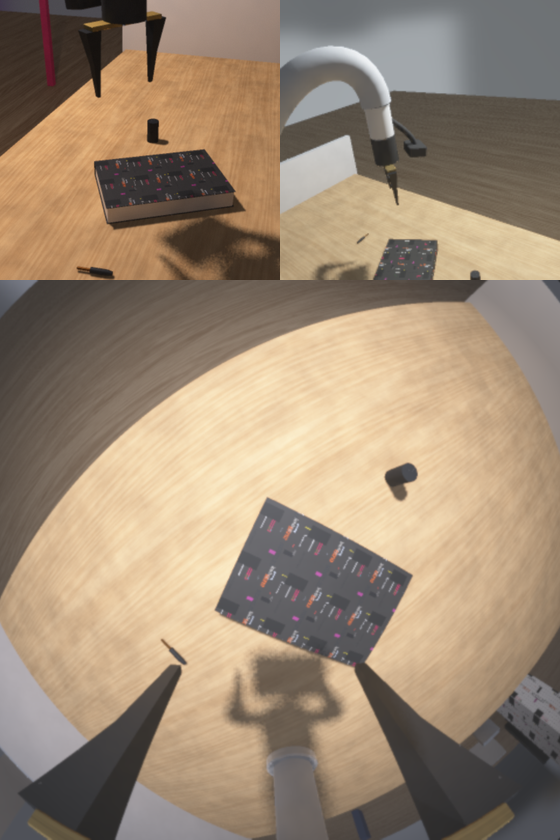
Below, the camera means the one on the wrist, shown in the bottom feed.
<question>Is it more than 20 in from the camera to the cylinder @ (402, 475)?</question>
<answer>No</answer>
<question>Is it more than 8 in from the camera to the book @ (313, 586)?</question>
<answer>Yes</answer>
<question>Is it more than 15 in from the camera to the plug @ (175, 653)?</question>
<answer>No</answer>
<question>Is it more than 5 in from the camera to the surface at (380, 561)?</question>
<answer>Yes</answer>
<question>Is it more than 20 in from the camera to the surface at (246, 729)?</question>
<answer>No</answer>
<question>Is it more than 8 in from the camera to the surface at (317, 355)?</question>
<answer>Yes</answer>
<question>Could you estimate how far the surface at (202, 491) is from the camera?</question>
<answer>Approx. 10.8 in</answer>
